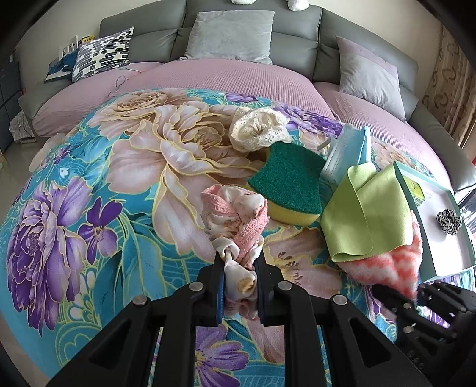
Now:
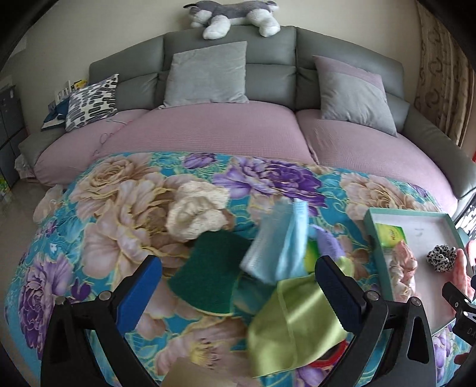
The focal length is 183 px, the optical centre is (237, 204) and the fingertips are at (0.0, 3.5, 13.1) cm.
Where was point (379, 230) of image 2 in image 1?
[404, 179]
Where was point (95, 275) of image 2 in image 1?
[129, 190]
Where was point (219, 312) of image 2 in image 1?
[312, 212]
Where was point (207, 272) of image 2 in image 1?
[290, 174]
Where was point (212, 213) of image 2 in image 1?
[282, 127]
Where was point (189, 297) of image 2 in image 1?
[279, 196]
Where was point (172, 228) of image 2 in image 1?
[240, 137]
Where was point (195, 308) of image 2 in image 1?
[283, 210]
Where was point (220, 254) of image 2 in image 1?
[298, 161]
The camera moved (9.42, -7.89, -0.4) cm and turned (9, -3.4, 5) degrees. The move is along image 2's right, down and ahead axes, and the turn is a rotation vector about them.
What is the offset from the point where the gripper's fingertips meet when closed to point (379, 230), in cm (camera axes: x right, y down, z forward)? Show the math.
In image 1: (404, 179)
Lens distortion: too large to triangulate
Depth ≈ 21.7 cm
Right of the camera ≈ 21.9 cm
Down from the camera ≈ 3.9 cm
Offset = (right, down, depth) - fingertips = (21.9, 3.9, 21.7) - (0.0, 3.5, 13.1) = (21.9, 0.4, 8.6) cm
Would the fingertips close on that exact spot? no
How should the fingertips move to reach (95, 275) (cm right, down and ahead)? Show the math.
In image 1: (129, 190)
Lens distortion: too large to triangulate
Depth ≈ 19.3 cm
Right of the camera ≈ -20.6 cm
Down from the camera ≈ 10.2 cm
Offset = (right, down, depth) - fingertips = (-20.6, 10.2, 19.3) - (0.0, 3.5, 13.1) = (-20.6, 6.7, 6.2) cm
Would the fingertips close on that exact spot? no
